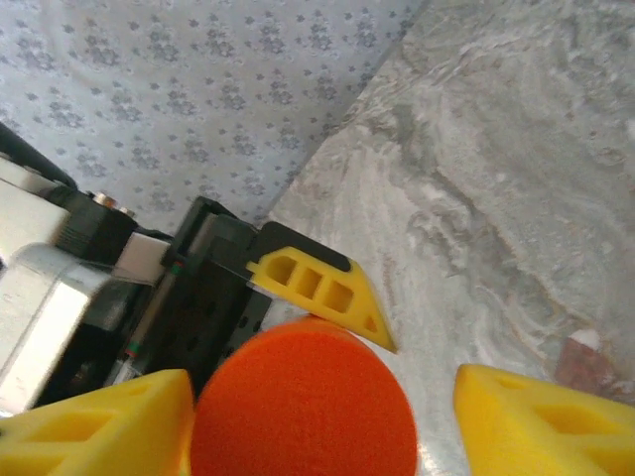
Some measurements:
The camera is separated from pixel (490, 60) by 18.8 in.
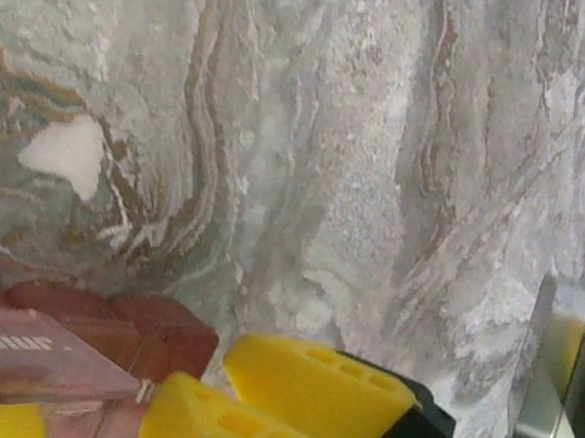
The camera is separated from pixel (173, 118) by 6.1 in.
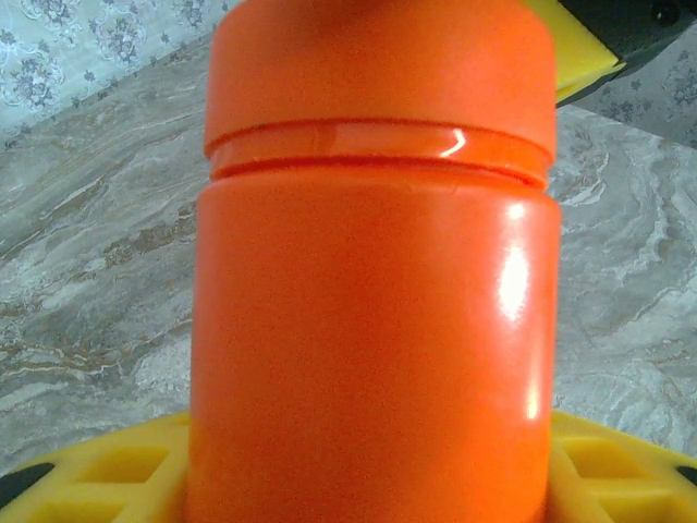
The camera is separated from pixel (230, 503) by 2.0 in.
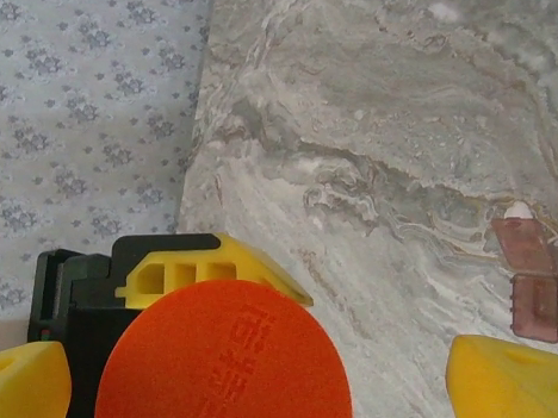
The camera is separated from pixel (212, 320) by 3.9 in.
